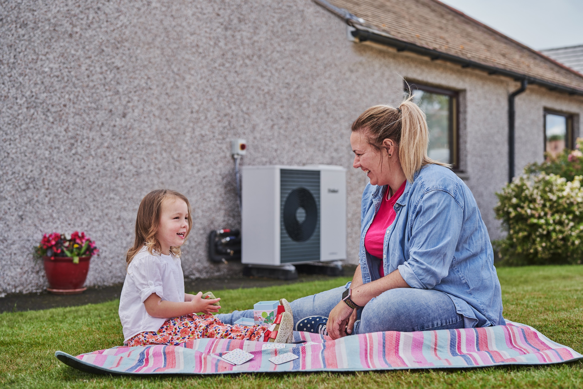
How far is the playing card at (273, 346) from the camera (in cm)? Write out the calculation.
Opposite edges: (262, 346), (286, 345)
Physical span ≈ 10.7 cm
Span in pixels = √((286 − 262)² + (346 − 345)²) = 24 px
Focal length ≈ 510 px
Depth = focal length × physical span / span in pixels = 510 × 10.7 / 24 = 227.4 cm
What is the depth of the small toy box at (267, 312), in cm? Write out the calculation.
Opposite edges: (253, 312), (277, 312)
Physical span ≈ 12.7 cm
Span in pixels = 277 − 253 = 24 px
Depth = focal length × physical span / span in pixels = 510 × 12.7 / 24 = 269.9 cm
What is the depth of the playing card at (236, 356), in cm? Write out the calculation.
Opposite edges: (222, 356), (254, 356)
Physical span ≈ 13.4 cm
Span in pixels = 254 − 222 = 32 px
Depth = focal length × physical span / span in pixels = 510 × 13.4 / 32 = 213.6 cm
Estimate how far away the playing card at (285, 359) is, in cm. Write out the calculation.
Opposite edges: (268, 359), (298, 356)
Physical span ≈ 12.2 cm
Span in pixels = √((298 − 268)² + (359 − 356)²) = 30 px
Depth = focal length × physical span / span in pixels = 510 × 12.2 / 30 = 207.4 cm
